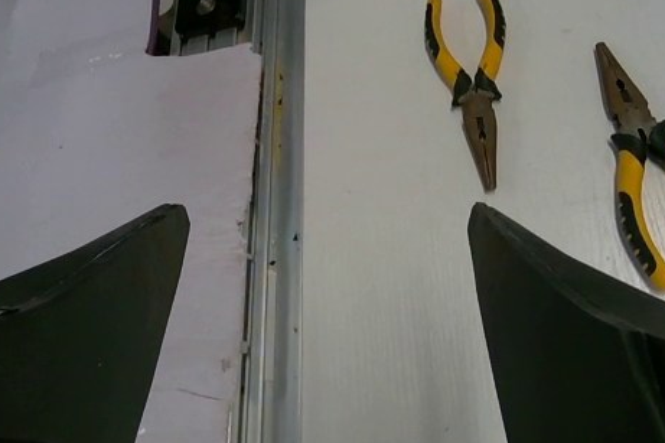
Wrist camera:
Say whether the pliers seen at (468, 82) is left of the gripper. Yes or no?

no

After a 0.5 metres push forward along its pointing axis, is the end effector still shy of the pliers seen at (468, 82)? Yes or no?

no

